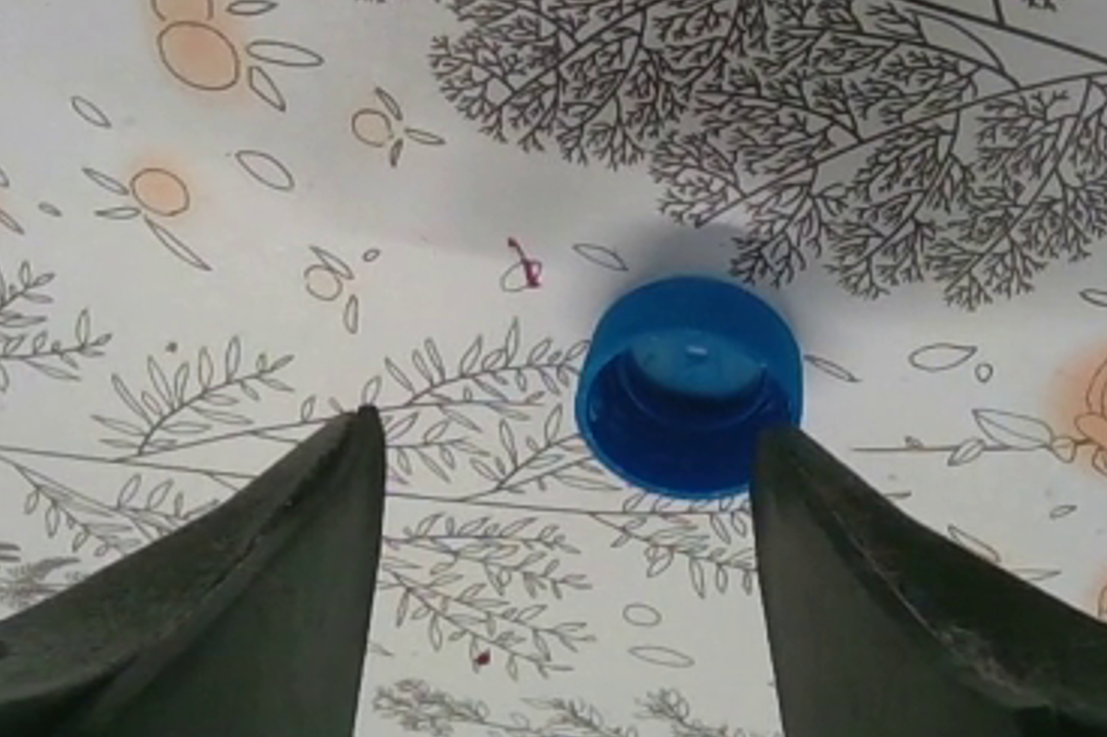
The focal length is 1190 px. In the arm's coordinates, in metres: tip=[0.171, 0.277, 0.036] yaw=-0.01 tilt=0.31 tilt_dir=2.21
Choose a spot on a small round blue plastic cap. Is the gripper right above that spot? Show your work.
Small round blue plastic cap: pixel (690, 371)
Spot straight below the gripper: (593, 353)
Offset right in the picture ≈ 0.013 m
Offset up in the picture ≈ -0.004 m
Picture right, in the arm's axes = (cos(yaw), sin(yaw)) = (cos(-0.01), sin(-0.01)) = (1.000, -0.010)
Picture up, in the arm's axes = (-sin(yaw), cos(yaw)) = (0.010, 1.000)
Move = offset right × picture right + offset up × picture up = 0.013 × (1.000, -0.010) + (-0.004) × (0.010, 1.000) = (0.013, -0.004) m
Target = tip + move = (0.171, 0.277) + (0.013, -0.004) = (0.184, 0.273) m
Length of the move = √(0.013² + (-0.004)²) = 0.014 m
Lined up (within 0.02 m)? 0.014 < 0.02, so yes
